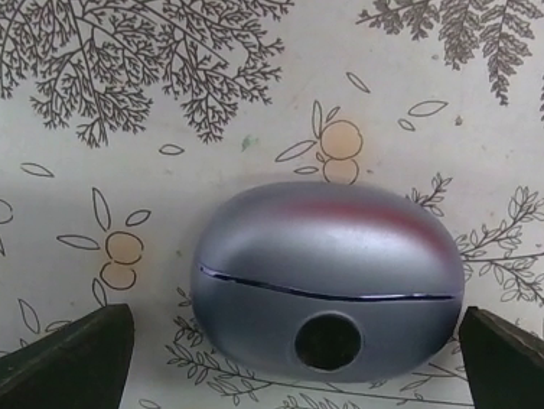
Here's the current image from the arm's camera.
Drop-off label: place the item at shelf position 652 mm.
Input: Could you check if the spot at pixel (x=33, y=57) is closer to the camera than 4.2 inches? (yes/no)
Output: No
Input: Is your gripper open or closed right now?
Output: My gripper is open.
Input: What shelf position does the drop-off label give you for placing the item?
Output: The label gives a shelf position of 652 mm.
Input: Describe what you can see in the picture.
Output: A shiny grey, rounded case with a dark round spot on its front sits on a pale surface printed with leaves, branches and orange fruit, with a dark gripper finger on either side of it.
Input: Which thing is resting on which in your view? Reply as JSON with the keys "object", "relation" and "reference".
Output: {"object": "grey rounded case", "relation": "on", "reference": "pale surface with a leaf and fruit pattern"}
